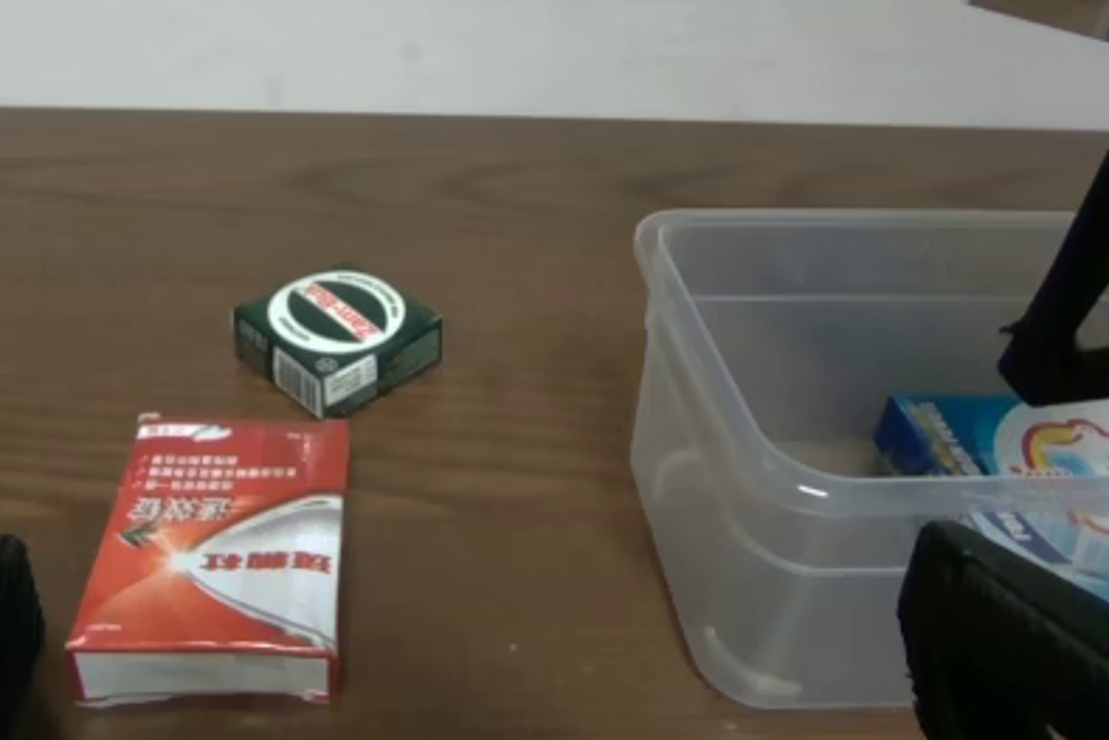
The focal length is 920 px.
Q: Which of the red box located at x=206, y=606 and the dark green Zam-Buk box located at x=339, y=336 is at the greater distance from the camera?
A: The dark green Zam-Buk box
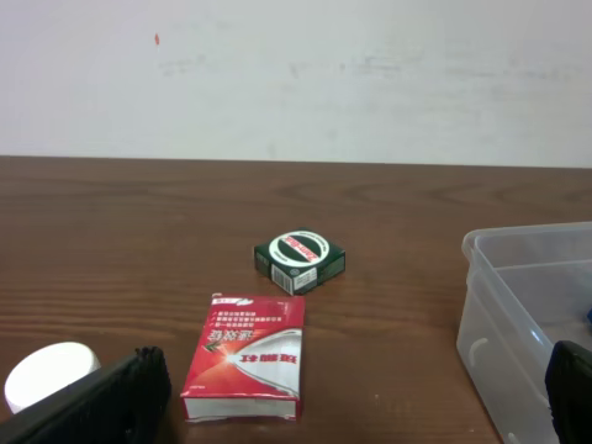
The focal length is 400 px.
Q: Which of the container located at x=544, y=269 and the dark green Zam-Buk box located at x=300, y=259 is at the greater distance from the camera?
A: The dark green Zam-Buk box
